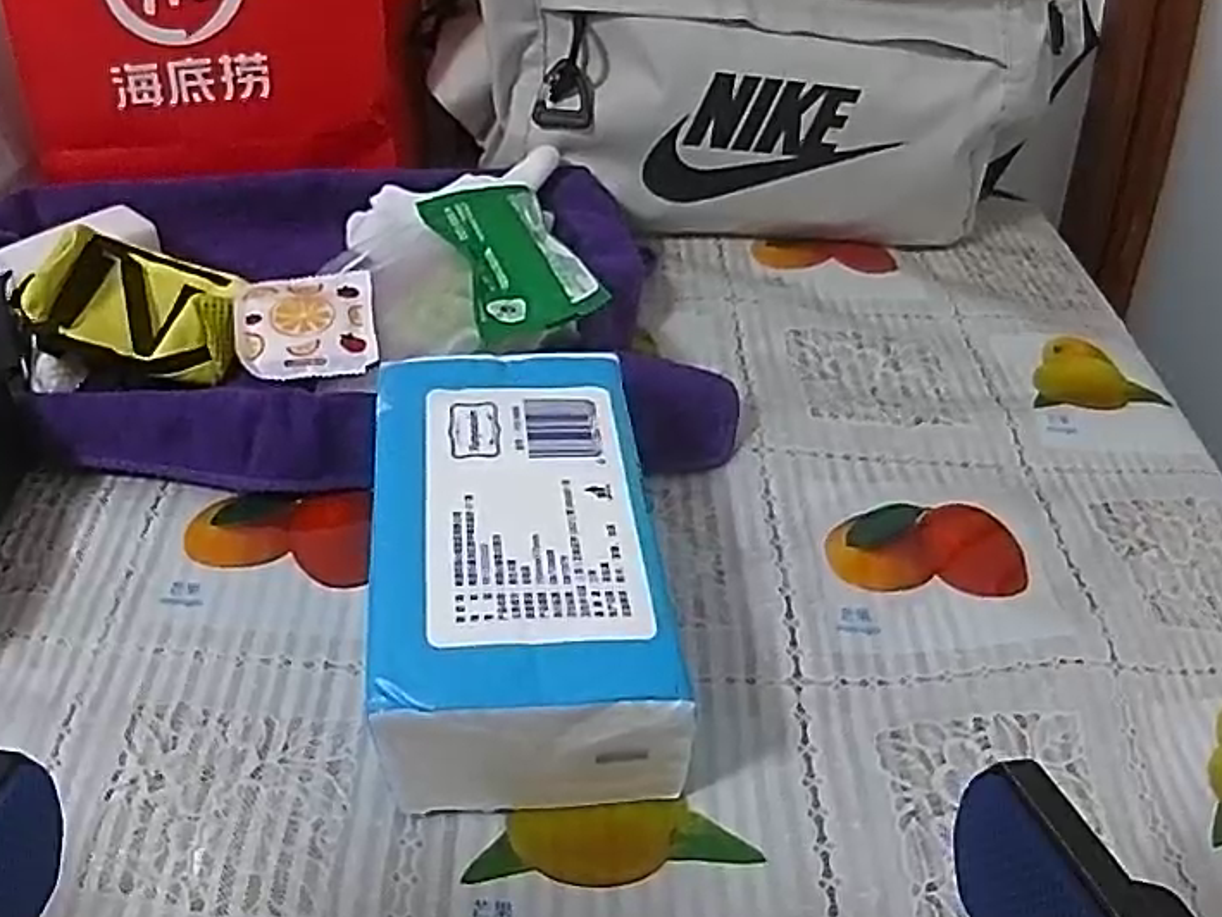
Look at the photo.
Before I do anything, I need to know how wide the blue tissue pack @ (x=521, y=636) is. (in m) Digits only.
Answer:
0.087
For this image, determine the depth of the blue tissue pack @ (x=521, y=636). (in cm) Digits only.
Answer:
29.1
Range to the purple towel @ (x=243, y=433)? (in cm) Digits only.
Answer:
40.9
